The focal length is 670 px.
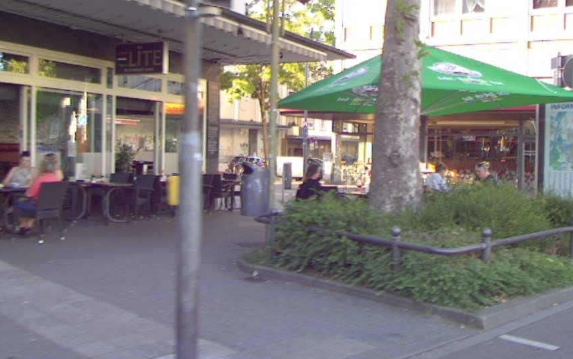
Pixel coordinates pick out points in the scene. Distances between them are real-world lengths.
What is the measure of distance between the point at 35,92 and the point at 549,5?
2253 cm

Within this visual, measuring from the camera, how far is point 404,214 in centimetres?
792

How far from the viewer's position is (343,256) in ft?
23.2

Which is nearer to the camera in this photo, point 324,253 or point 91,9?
point 324,253

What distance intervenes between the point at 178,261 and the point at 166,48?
18.7ft

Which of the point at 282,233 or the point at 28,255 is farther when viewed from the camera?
the point at 28,255

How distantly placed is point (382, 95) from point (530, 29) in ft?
68.6

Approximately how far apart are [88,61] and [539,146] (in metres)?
8.60

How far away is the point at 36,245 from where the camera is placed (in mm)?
9139

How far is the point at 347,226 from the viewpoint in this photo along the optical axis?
733cm

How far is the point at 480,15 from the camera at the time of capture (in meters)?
28.1

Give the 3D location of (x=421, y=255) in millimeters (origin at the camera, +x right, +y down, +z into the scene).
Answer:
(1308, 698, 6501)

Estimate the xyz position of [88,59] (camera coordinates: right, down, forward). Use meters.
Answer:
(-3.85, -2.25, 12.82)

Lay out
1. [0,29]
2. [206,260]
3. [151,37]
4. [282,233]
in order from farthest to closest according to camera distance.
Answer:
[151,37]
[0,29]
[206,260]
[282,233]

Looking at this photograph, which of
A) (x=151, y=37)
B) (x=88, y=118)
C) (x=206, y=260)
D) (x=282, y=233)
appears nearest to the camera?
(x=282, y=233)

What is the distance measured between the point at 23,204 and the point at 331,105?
6.30 m

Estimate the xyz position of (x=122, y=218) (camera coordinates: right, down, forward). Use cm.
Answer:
(-316, 71, 1279)

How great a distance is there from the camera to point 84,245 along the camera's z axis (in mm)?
9335

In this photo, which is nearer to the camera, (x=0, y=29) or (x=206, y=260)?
(x=206, y=260)

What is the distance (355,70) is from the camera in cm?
1109

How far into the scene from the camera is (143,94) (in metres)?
14.4

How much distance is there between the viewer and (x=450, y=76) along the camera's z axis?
10070mm

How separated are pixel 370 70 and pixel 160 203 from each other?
669 cm
